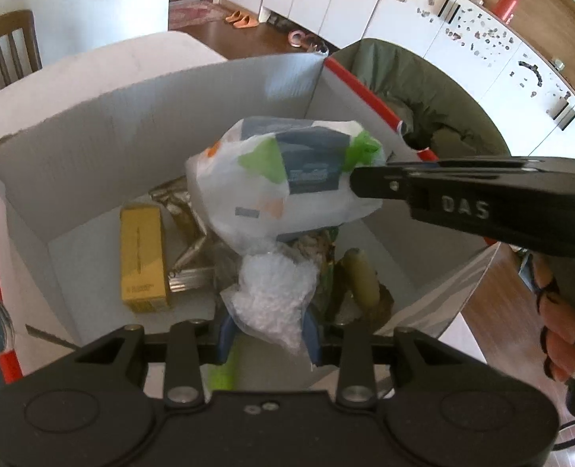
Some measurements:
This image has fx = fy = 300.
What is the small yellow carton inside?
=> An open box
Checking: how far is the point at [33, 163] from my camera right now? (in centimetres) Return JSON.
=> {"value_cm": 13.5}
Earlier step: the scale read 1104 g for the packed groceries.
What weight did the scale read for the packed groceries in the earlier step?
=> The scale read 1104 g.
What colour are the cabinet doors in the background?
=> White with dark marks
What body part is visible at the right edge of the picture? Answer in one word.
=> Hand
